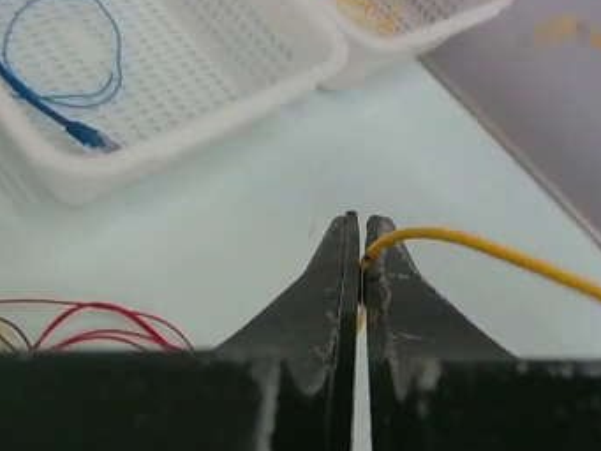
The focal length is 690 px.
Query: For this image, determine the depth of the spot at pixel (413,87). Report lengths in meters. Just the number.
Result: 0.705
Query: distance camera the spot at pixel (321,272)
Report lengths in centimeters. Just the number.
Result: 11.2
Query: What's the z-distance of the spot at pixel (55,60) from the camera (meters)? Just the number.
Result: 0.560
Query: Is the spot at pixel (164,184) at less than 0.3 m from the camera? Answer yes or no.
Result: no
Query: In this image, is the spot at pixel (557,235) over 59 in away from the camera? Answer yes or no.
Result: no
